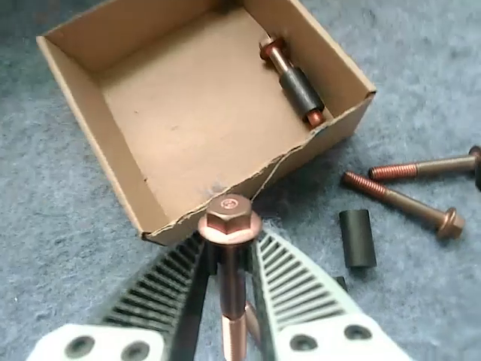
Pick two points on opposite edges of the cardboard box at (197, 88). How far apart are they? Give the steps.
Actual span ~ 15.2 cm
Endpoints: (91, 147), (319, 22)
Span in pixels = sqrt((319 - 91)**2 + (147 - 22)**2) = 260 px
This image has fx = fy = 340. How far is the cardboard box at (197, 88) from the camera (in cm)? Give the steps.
Distance from the camera = focal length * actual span / span in pixels = 340 * 15.2 / 260 = 19.9 cm
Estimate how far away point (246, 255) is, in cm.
11.5
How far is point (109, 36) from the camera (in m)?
0.244
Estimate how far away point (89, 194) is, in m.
0.242
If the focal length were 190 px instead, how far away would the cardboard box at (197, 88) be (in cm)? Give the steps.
Distance from the camera = focal length * actual span / span in pixels = 190 * 15.2 / 260 = 11.1 cm
